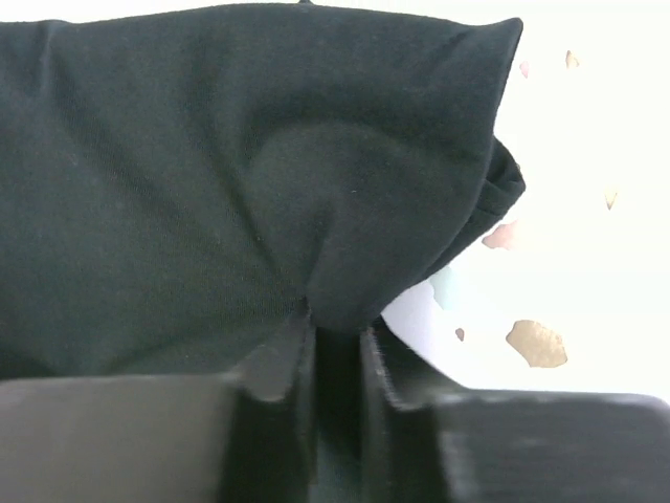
### Which has the larger depth value, pixel (x=513, y=18) or pixel (x=65, y=206)?
Pixel (x=65, y=206).

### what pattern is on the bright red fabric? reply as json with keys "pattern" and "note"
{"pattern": "none, it looks plain", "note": "the fabric is a very dark, blackish color, not bright red"}

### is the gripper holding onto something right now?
yes, it looks like it's pinching some fabric

### Let me know how far beyond the black cloth at pixel (x=345, y=210) pixel (x=423, y=332) sits along the viewing direction. In centimeters, please.
2.4cm.

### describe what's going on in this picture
a gripper at the bottom of the view is pinching a piece of dark, blackish fabric, which bunches up into folds around the grip. the fabric covers much of the left and middle of the view. on the right there's a white surface with scattered tan and pinkish flecks.

